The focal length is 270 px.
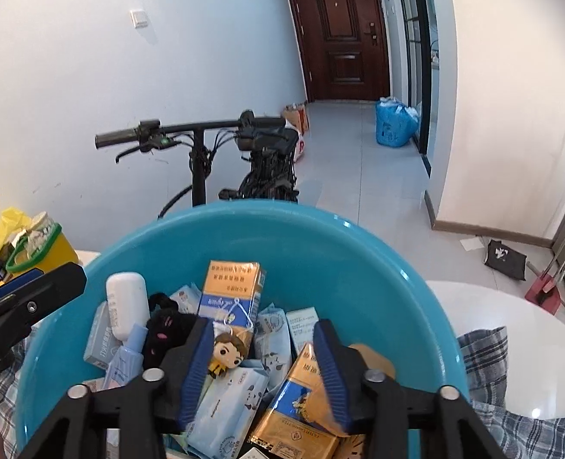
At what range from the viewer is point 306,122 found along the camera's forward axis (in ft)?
8.641

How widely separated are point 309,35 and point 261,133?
131.30 inches

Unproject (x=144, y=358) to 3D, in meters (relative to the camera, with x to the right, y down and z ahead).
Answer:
(-0.114, 0.106, 0.180)

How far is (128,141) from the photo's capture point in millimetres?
494

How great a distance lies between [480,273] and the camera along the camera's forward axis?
42.12 inches

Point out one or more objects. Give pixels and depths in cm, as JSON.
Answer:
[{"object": "orange-and-blue box", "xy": [232, 292], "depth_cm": 22.6}, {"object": "gold pack", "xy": [297, 417], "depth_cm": 14.1}, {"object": "tissue pack", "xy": [228, 413], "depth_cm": 14.3}, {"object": "blue basin", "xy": [305, 245], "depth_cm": 22.6}]

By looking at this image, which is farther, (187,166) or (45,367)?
(187,166)

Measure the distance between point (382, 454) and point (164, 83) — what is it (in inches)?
51.24

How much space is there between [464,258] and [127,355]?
1.476m

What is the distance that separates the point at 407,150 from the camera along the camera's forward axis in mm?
2114

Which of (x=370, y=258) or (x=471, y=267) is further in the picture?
(x=471, y=267)

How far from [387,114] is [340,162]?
677 mm

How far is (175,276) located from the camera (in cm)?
26.2

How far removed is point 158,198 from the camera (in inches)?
41.33

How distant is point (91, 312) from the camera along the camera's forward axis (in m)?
0.208

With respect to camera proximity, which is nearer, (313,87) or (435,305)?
(435,305)

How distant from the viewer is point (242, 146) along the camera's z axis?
91.8 cm

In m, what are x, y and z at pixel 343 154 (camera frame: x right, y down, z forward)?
(0.514, -0.635, 2.145)
